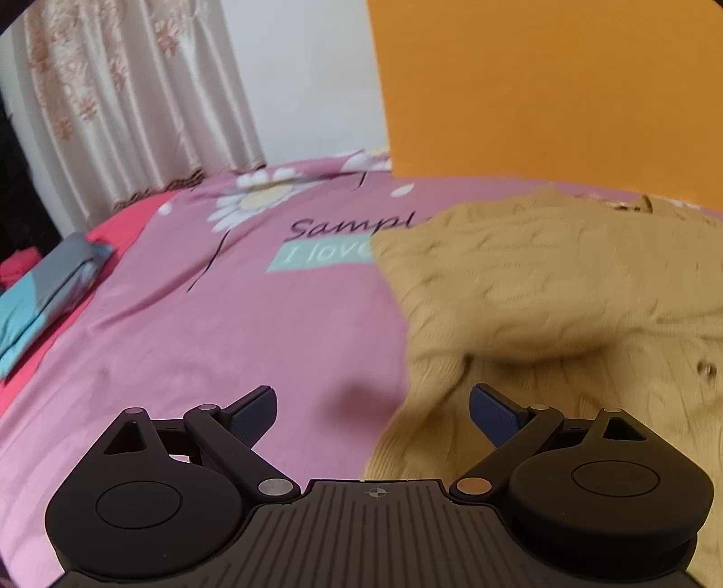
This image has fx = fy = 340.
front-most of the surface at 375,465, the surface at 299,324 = The surface at 375,465.
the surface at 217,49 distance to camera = 42 cm.
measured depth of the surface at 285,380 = 23 cm.
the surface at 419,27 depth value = 30 cm.
